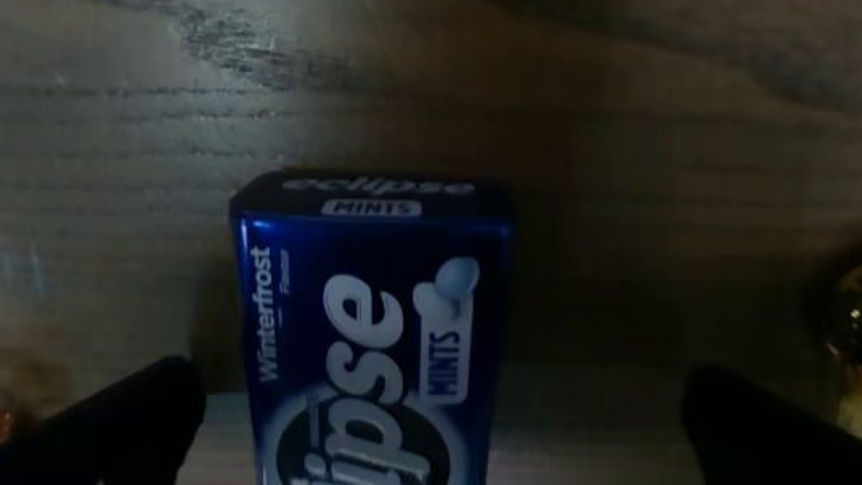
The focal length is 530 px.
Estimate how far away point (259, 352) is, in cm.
7.5
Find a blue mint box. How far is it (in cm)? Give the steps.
Pixel: (373, 333)
Endpoints: (244, 327), (503, 327)
Span in pixels = 503 − 244 = 259 px
True span ≈ 3.6 cm
Depth = focal length × true span / span in pixels = 530 × 3.6 / 259 = 7.4 cm
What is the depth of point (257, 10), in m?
0.084
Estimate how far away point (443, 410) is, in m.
0.076
